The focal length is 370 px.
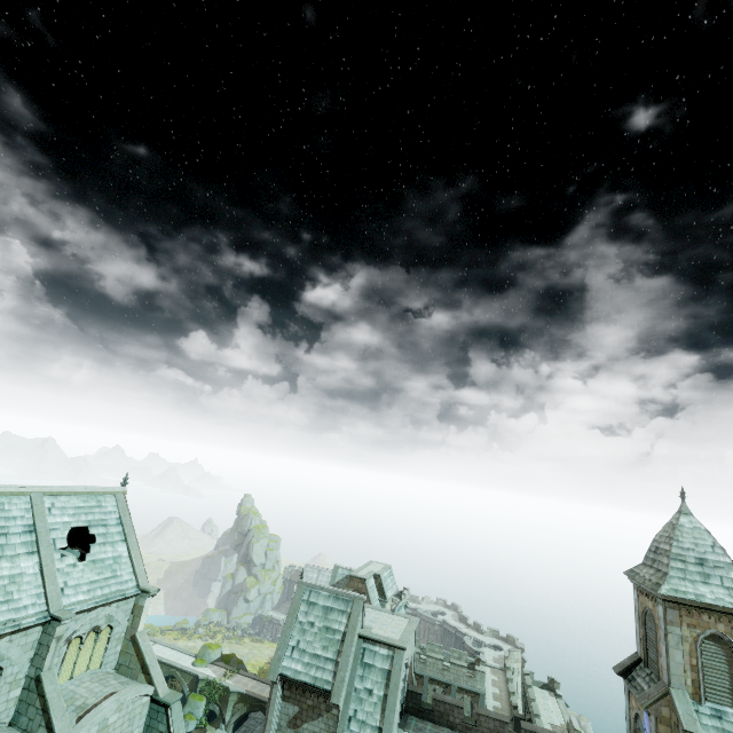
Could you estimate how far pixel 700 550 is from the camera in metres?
23.2

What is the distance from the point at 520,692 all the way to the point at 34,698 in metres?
70.0

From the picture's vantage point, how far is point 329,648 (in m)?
26.0

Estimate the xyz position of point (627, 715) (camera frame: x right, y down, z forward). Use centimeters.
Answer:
(1746, 2337, 2456)

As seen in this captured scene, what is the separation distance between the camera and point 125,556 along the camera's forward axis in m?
25.8

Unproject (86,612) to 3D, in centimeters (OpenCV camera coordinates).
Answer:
(-1674, 1468, 2191)

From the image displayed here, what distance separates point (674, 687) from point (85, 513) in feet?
125

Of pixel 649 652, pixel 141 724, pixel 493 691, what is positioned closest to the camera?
pixel 141 724

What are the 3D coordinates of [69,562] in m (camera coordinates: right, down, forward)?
(-18.14, 11.99, 22.38)

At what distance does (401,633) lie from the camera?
2827 centimetres

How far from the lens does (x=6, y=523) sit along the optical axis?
2072 cm

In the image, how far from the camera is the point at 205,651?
5506cm

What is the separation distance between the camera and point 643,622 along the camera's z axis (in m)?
24.9

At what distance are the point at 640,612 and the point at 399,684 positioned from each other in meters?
17.4

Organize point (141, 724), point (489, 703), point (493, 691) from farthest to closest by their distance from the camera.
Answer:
point (493, 691), point (489, 703), point (141, 724)

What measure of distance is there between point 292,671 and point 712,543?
2905 centimetres

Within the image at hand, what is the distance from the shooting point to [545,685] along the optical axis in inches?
1734

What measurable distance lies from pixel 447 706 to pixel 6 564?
3105 cm

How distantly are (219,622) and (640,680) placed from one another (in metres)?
82.5

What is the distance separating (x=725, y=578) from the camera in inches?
875

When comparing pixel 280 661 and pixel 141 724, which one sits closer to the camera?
pixel 141 724

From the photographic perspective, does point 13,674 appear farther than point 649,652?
No

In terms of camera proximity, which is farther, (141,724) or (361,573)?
(361,573)
